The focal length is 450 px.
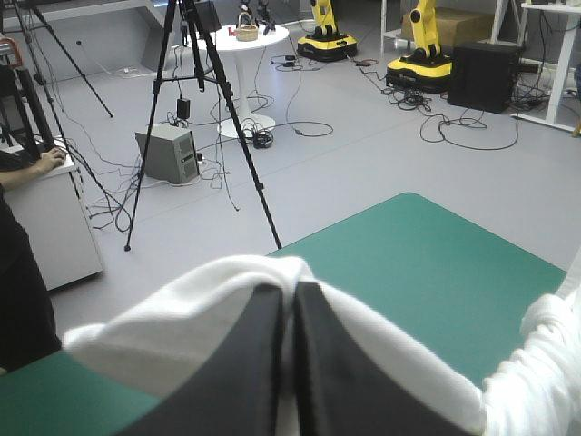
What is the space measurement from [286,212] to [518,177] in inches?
56.63

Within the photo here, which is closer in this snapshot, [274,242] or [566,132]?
[274,242]

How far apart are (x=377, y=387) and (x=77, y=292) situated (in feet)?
7.64

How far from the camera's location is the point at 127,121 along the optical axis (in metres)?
3.76

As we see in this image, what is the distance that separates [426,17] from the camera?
13.221 ft

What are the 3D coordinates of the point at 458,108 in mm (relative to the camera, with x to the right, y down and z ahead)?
(1406, -715, 3711)

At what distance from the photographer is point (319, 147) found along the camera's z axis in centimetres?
326.4

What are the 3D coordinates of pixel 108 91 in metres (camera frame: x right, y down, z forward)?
(-1.762, -1.026, 4.448)

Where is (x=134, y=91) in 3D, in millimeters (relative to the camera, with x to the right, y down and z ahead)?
(-1489, -1017, 4401)

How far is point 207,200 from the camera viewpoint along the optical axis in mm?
2755

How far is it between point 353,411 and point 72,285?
2389mm

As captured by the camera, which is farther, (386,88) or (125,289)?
(386,88)

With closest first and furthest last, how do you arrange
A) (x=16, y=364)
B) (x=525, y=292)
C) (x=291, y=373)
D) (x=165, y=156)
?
(x=291, y=373) → (x=525, y=292) → (x=16, y=364) → (x=165, y=156)

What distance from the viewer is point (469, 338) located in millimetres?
738

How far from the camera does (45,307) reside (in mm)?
1093

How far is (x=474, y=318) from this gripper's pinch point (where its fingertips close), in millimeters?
747

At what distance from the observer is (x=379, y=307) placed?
80.9cm

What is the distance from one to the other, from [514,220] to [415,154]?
0.86 m

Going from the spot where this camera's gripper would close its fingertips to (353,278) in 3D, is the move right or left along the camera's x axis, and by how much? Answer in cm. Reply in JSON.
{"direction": "right", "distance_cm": 12.7}

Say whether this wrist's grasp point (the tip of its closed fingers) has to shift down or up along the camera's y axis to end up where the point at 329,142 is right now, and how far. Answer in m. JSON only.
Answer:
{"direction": "up", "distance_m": 0.428}

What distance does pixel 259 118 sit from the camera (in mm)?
3622

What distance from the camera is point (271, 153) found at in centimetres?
322.7

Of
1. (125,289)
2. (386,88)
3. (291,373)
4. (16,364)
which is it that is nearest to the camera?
(291,373)

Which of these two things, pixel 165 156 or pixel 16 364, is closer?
pixel 16 364

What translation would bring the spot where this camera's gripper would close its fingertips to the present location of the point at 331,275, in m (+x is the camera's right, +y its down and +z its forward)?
(0.086, 0.128, 0.770)

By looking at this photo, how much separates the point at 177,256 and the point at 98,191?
86.3 centimetres

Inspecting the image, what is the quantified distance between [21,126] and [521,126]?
10.506 ft
